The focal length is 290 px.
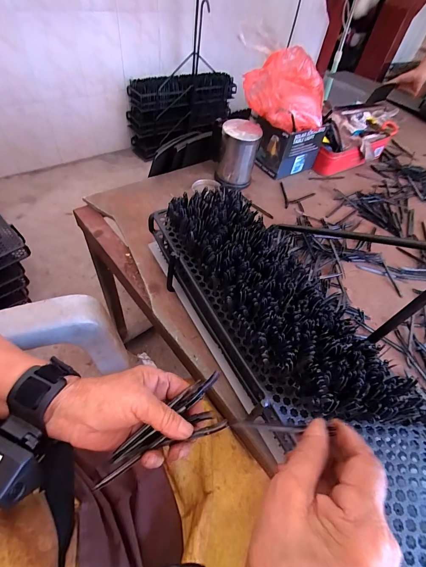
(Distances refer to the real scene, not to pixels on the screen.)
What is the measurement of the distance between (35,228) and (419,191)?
4.356ft

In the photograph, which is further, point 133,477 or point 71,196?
point 71,196

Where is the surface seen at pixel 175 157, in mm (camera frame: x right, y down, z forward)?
(-82, -277, 638)

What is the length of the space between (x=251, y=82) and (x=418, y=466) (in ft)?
2.148

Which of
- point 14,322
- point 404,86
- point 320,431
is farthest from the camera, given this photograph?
point 404,86

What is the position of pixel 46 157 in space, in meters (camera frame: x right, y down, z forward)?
(-0.837, -0.635, 1.453)

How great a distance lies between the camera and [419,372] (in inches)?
16.59

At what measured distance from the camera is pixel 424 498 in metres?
0.243

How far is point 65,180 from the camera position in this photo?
145.6cm

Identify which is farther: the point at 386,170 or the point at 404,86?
the point at 404,86

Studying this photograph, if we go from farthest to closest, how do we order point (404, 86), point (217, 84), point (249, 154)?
point (217, 84)
point (404, 86)
point (249, 154)

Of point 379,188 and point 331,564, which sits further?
point 379,188

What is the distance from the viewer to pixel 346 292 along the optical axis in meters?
0.488

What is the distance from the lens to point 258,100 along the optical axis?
579 millimetres

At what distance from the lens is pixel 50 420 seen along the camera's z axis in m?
0.231

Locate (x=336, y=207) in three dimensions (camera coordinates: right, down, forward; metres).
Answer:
(0.279, -0.172, 0.657)

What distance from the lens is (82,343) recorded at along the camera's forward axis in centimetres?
35.1

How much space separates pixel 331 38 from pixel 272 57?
187.6cm

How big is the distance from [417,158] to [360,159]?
0.605 ft

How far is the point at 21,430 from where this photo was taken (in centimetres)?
22.6

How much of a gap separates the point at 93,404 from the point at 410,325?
0.466 metres

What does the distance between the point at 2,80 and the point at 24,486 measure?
150.1cm

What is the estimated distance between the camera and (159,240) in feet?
1.466
